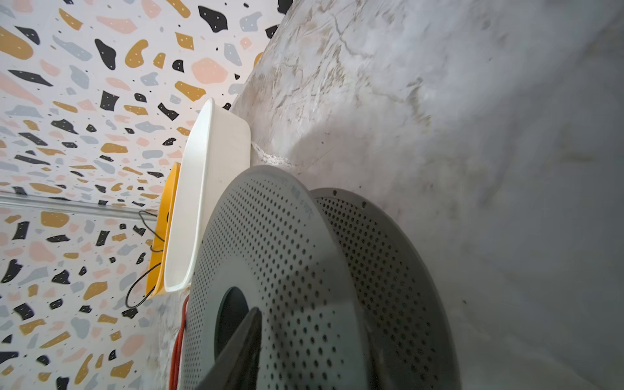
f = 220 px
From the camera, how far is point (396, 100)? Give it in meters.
About 0.149 meters from the camera.
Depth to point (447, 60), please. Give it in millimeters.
I'd estimate 128 millimeters.
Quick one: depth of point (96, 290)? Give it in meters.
The depth is 0.719 meters.
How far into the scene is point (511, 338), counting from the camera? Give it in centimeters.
That's 8.7 centimeters.
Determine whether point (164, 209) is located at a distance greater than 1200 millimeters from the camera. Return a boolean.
false
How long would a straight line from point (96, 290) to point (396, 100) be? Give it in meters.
1.009 meters
